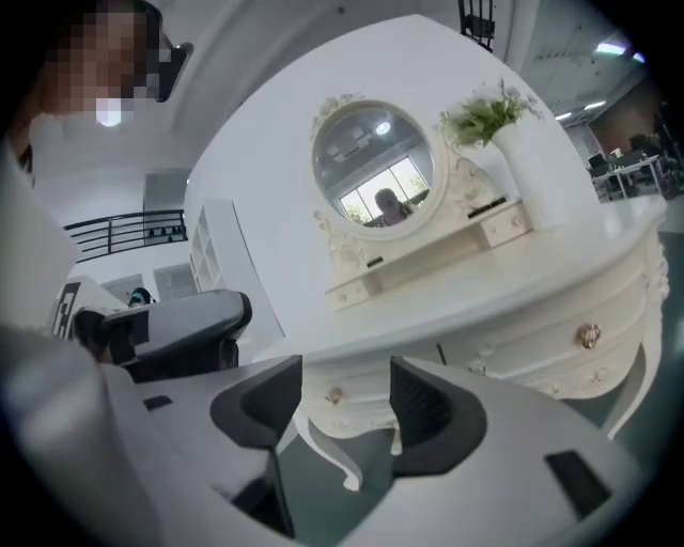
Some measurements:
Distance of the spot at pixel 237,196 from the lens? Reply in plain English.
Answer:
The photo places the spot at pixel 237,196 at a depth of 117.8cm.
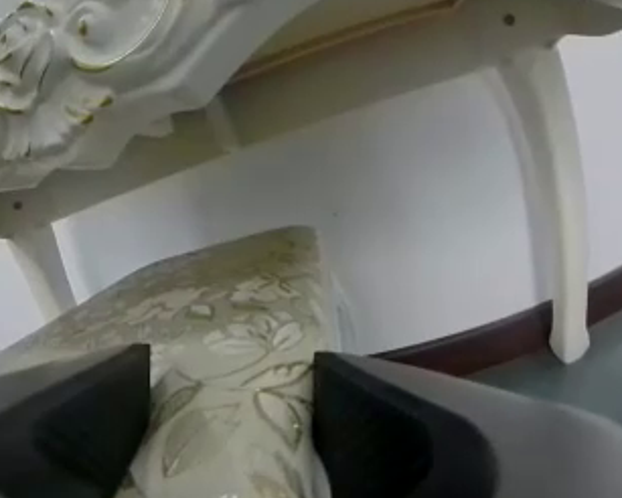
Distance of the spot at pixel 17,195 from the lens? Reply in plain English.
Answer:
The photo places the spot at pixel 17,195 at a depth of 36.7cm.
